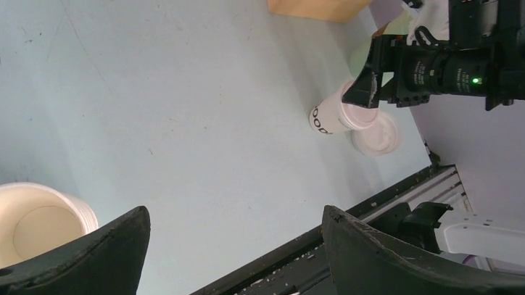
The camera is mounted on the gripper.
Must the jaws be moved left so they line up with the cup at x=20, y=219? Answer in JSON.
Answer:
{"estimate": true}
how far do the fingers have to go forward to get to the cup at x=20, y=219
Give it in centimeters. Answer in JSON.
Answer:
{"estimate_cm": 7.5}
